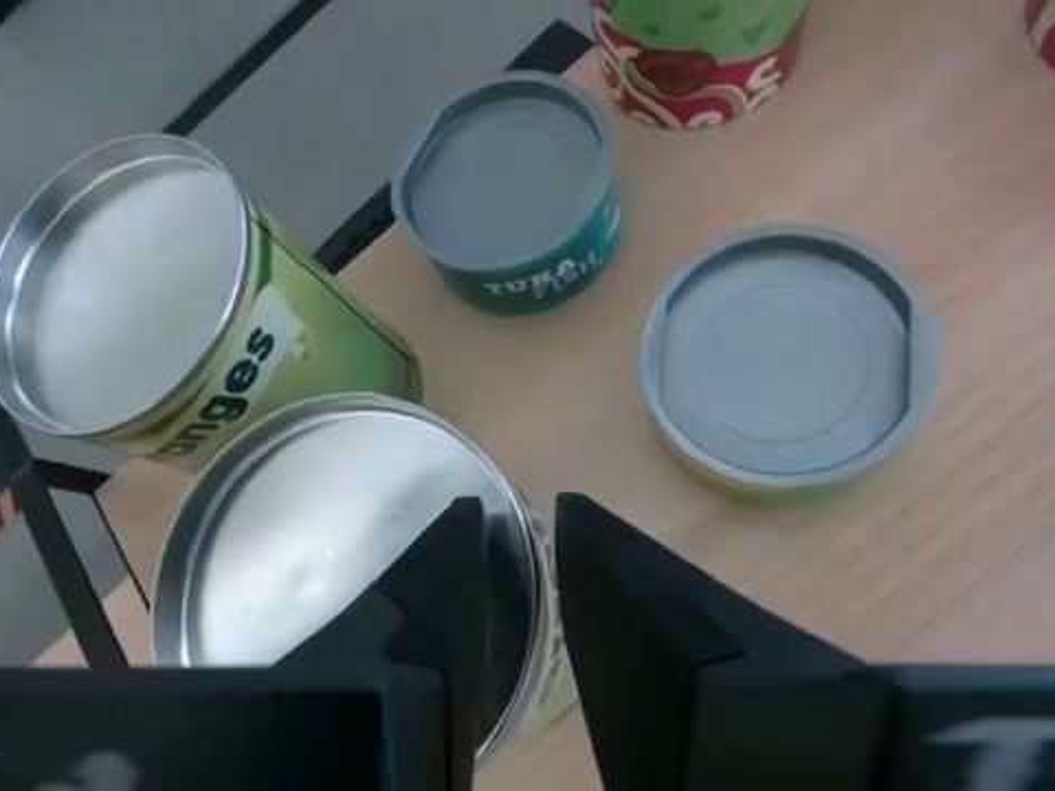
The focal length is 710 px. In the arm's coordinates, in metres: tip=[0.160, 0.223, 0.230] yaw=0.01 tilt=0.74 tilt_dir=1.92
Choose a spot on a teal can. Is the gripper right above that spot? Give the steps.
Teal can: pixel (504, 201)
Spot straight below the gripper: (526, 533)
Error right in the picture ≈ -0.014 m
Error up in the picture ≈ 0.106 m
Picture right, in the arm's axes = (cos(yaw), sin(yaw)) = (cos(0.01), sin(0.01)) = (1.000, 0.010)
Picture up, in the arm's axes = (-sin(yaw), cos(yaw)) = (-0.010, 1.000)
Move = error right × picture right + error up × picture up = -0.014 × (1.000, 0.010) + 0.106 × (-0.010, 1.000) = (-0.015, 0.106) m
Target = tip + move = (0.160, 0.223) + (-0.015, 0.106) = (0.145, 0.329) m
Length of the move = √((-0.015)² + 0.106²) = 0.107 m
Lined up (within 0.02 m)? 0.107 ≥ 0.02, so no
